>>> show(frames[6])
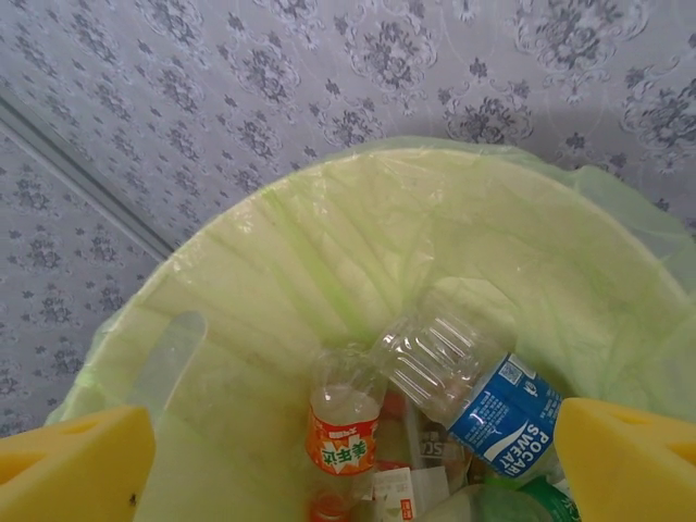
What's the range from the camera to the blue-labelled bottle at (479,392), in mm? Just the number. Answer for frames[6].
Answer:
267
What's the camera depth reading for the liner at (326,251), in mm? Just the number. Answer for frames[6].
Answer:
281
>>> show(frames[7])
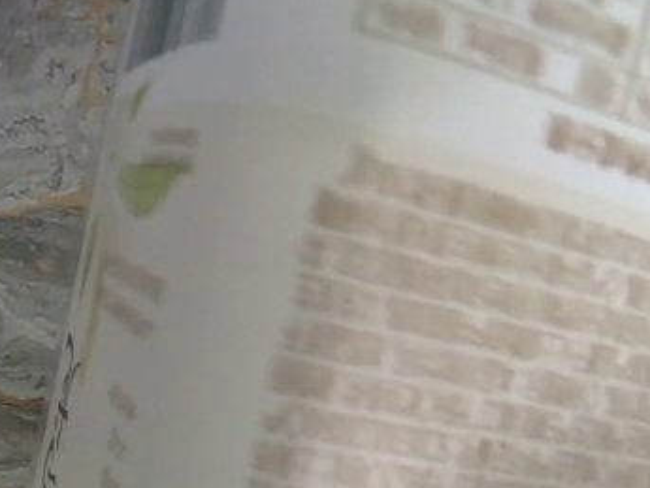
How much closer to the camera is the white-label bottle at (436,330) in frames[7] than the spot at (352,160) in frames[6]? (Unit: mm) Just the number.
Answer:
179
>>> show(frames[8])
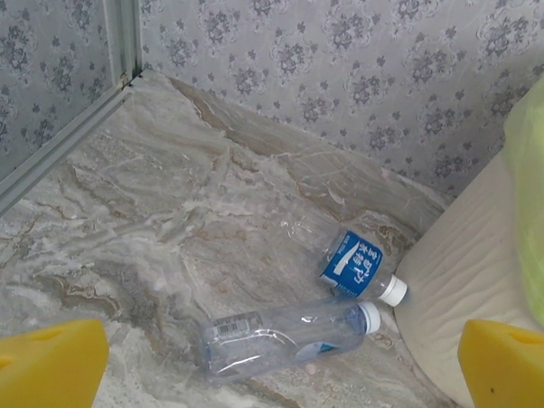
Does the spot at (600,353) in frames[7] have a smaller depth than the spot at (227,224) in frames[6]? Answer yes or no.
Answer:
Yes.
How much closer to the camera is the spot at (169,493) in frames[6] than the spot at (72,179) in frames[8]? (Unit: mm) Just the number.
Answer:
184
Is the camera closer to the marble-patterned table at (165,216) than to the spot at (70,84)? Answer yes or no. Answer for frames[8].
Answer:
Yes.
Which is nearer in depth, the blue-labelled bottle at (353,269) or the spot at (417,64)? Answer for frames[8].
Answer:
blue-labelled bottle at (353,269)
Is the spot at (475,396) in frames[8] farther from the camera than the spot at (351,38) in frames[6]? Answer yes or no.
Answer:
No.
